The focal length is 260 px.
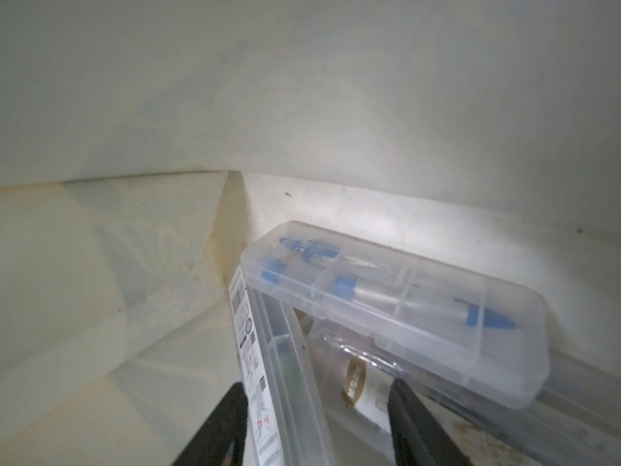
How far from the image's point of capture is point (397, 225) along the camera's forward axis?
132 millimetres

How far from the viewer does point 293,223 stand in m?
0.158

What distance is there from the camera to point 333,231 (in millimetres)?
150

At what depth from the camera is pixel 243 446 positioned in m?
0.087

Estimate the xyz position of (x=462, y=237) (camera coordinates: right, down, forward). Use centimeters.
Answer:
(6.9, 0.2, 11.9)

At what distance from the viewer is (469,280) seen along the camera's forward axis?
11.7 centimetres

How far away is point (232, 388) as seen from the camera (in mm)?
87

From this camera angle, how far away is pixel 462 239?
119 millimetres

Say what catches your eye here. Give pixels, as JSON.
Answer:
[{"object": "narrow case", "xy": [281, 363]}]

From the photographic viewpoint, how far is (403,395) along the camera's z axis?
0.081m

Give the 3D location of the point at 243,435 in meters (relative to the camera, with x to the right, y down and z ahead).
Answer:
(-0.023, 0.064, 0.087)
